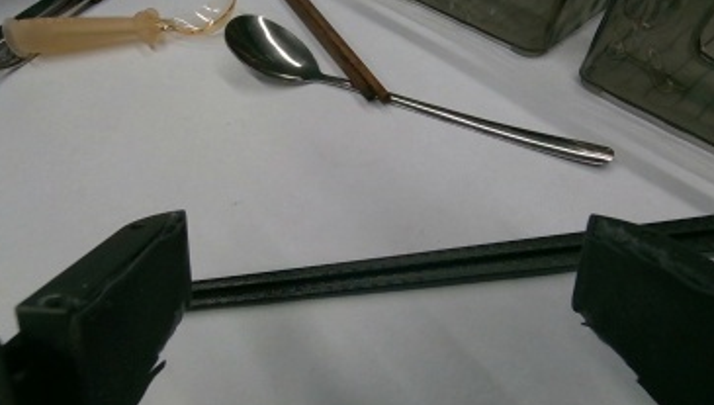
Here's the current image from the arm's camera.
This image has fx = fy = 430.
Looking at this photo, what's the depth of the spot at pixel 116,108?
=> ~8.0 inches
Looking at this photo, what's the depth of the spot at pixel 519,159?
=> ~6.8 inches
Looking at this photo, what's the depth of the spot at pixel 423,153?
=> ~6.9 inches
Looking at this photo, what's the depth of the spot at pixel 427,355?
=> ~5.1 inches
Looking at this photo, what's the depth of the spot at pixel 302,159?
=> ~7.0 inches
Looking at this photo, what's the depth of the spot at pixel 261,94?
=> ~8.0 inches
